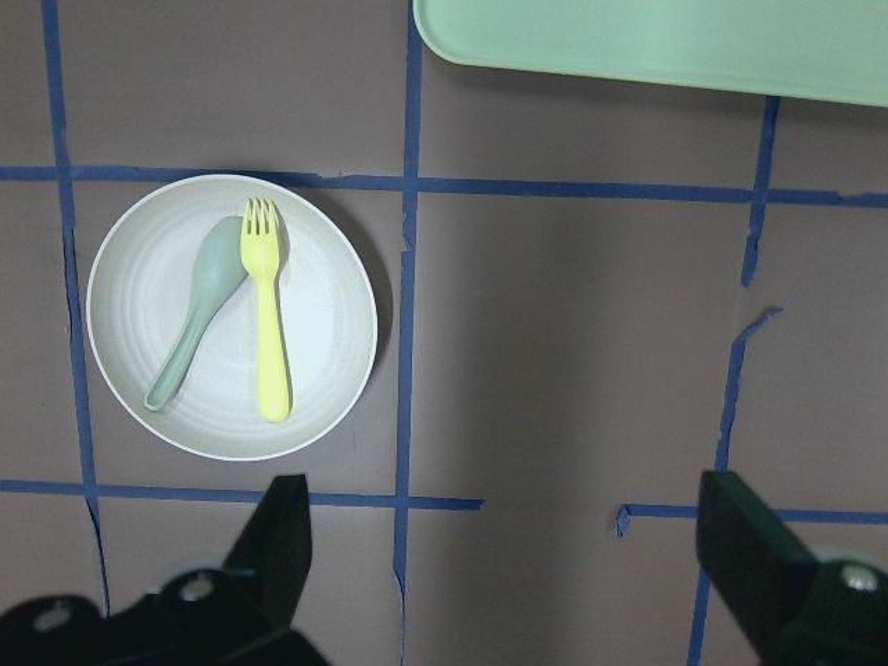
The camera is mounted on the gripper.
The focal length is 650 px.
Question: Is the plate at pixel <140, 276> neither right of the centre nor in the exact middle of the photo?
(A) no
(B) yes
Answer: B

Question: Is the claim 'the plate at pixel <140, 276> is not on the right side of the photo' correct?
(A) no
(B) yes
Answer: B

